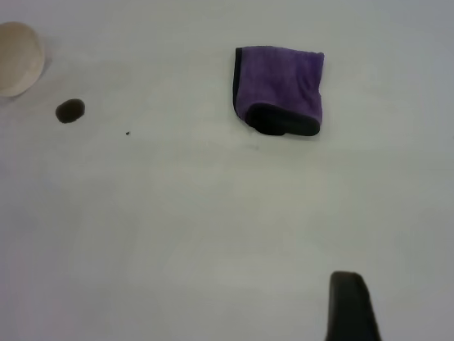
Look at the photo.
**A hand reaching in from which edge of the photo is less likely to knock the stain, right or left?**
Right.

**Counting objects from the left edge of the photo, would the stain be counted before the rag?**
Yes.

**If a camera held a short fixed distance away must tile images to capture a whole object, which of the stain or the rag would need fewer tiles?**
The stain.

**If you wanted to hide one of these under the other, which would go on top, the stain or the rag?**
The rag.

